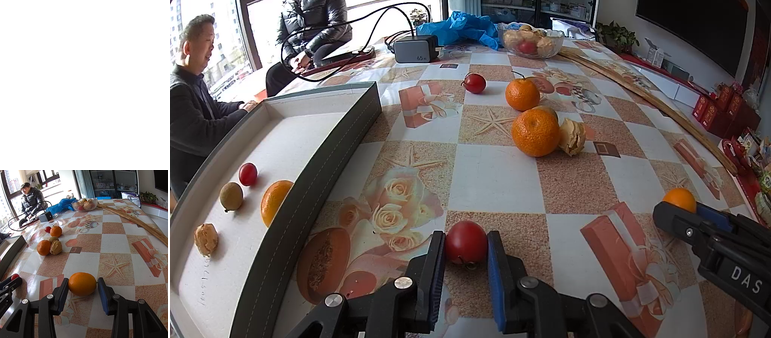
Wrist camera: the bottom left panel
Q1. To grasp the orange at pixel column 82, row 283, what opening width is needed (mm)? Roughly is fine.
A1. 36

